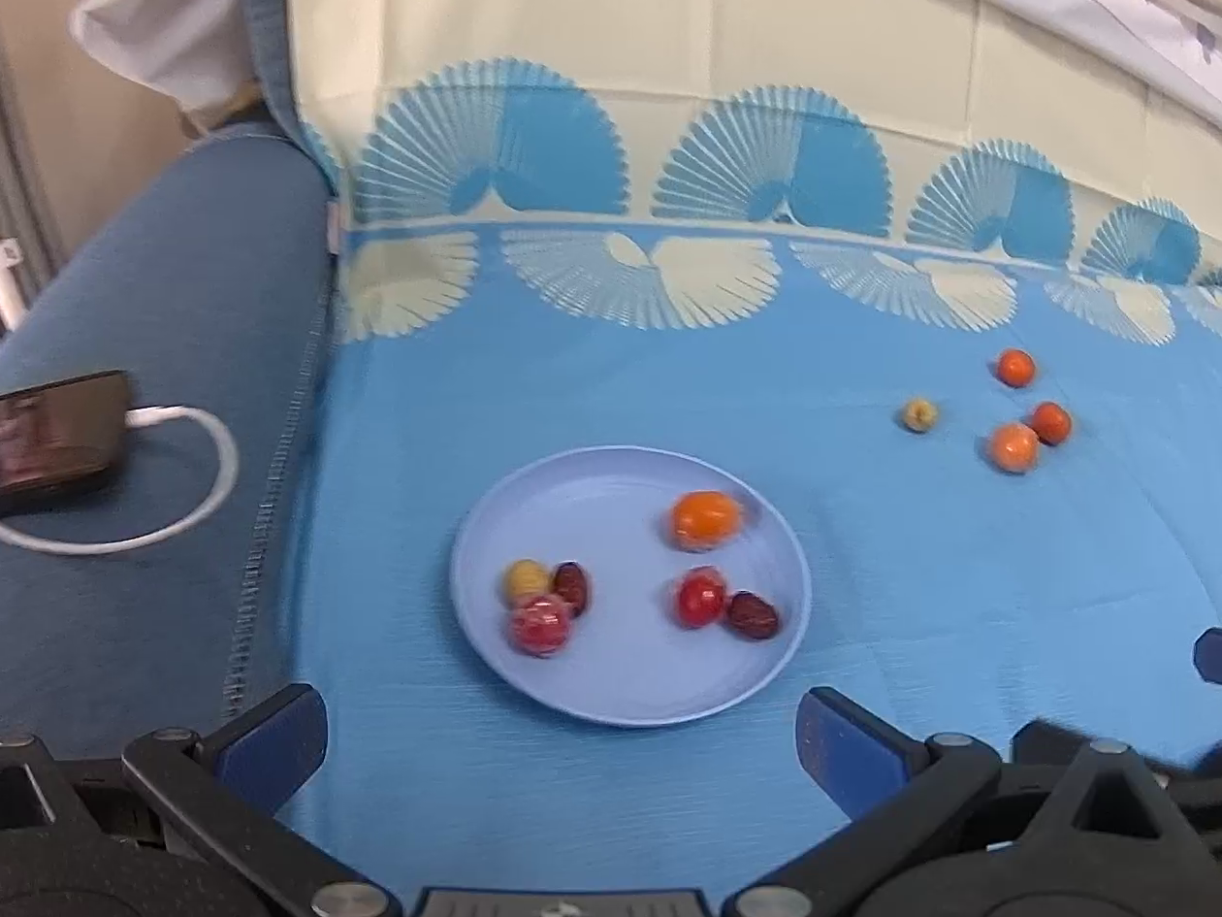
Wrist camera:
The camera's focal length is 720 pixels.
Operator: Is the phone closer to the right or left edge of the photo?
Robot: left
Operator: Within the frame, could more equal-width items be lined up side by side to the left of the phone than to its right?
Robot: no
